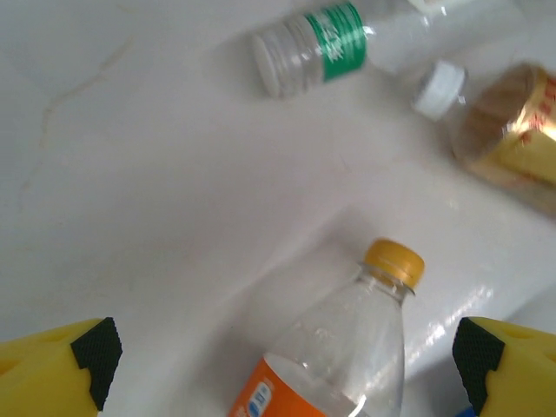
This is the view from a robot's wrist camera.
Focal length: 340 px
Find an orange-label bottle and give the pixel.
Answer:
335,347
